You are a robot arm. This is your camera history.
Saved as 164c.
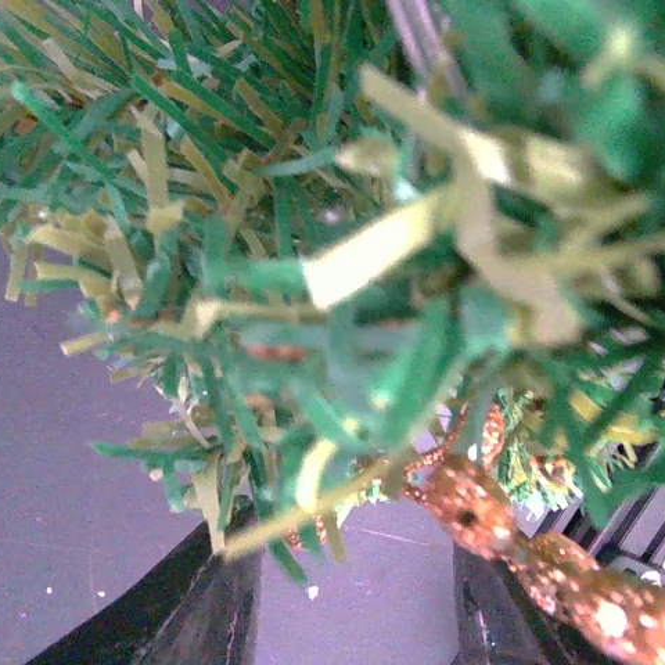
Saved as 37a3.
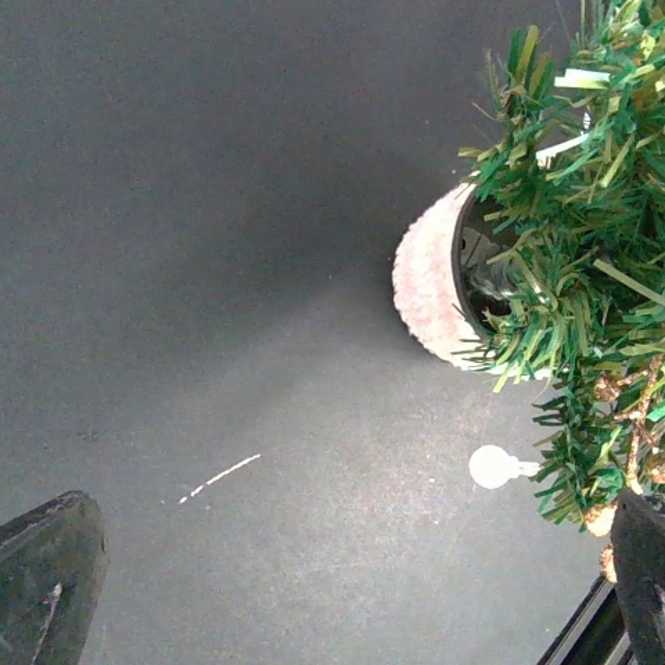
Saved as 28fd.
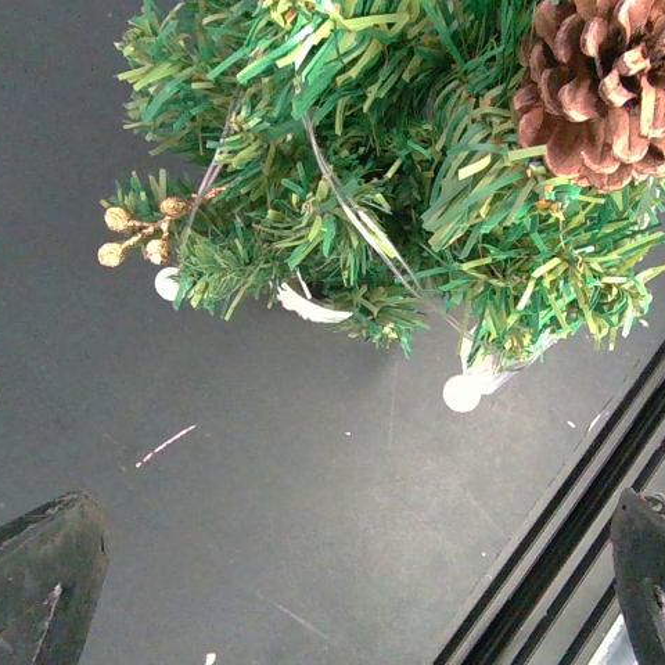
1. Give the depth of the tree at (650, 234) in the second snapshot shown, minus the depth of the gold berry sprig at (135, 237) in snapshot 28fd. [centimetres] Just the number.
-7.1
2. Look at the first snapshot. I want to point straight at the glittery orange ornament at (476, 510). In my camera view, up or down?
up
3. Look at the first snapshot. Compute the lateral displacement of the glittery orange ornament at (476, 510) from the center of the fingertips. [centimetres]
right by 1.5
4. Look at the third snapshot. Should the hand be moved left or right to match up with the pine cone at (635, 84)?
right
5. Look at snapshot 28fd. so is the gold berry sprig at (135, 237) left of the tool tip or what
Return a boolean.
true
